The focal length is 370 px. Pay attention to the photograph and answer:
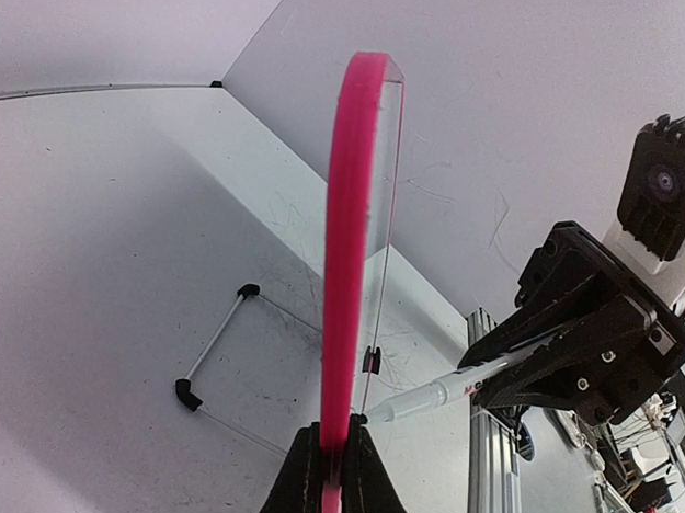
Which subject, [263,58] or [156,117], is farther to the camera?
[263,58]

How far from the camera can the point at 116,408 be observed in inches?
7.98

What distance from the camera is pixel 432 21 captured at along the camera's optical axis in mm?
587

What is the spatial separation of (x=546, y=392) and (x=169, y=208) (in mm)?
373

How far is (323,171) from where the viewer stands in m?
0.748

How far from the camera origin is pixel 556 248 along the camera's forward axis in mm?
170

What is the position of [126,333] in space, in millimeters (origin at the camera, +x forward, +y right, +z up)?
(245, -162, -59)

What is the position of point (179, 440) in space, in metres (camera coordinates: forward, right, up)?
(0.220, -0.112, -0.128)

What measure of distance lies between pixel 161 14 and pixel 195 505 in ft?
1.952

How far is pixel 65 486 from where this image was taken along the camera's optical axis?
0.145 m

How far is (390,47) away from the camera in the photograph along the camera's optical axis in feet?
2.051

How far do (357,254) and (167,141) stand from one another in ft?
1.552

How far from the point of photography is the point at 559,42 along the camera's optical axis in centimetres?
53.2

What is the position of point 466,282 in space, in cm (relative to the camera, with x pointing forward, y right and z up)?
(74.6, 25.7, -5.4)

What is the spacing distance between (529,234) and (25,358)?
77.3 cm

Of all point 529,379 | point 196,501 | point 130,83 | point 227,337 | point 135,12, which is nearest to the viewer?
point 529,379

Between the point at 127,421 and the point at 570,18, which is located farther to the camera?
the point at 570,18

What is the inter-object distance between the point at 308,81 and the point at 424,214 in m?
0.353

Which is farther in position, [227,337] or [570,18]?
[570,18]

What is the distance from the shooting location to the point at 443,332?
0.625 metres

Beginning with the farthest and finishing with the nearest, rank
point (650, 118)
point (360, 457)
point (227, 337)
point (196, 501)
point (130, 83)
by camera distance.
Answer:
point (650, 118) > point (130, 83) > point (227, 337) > point (196, 501) > point (360, 457)

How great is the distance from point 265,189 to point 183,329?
299 mm

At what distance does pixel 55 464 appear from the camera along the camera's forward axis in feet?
0.488
